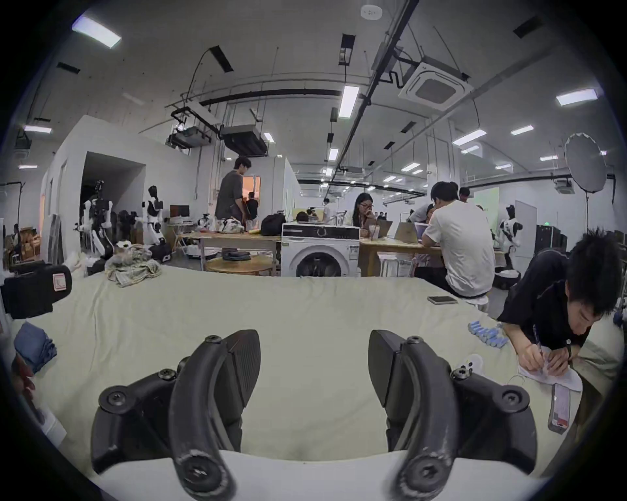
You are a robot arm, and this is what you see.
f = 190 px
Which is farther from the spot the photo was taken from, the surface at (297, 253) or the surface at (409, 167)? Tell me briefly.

The surface at (409, 167) is the farther one.

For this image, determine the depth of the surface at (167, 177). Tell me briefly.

The surface at (167, 177) sits about 3.96 m away.

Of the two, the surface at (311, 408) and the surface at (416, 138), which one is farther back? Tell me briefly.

the surface at (416, 138)

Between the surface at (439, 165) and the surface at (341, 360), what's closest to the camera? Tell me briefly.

The surface at (341, 360) sits closer.

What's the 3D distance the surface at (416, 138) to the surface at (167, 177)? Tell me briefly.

Somewhere around 8.27 m.

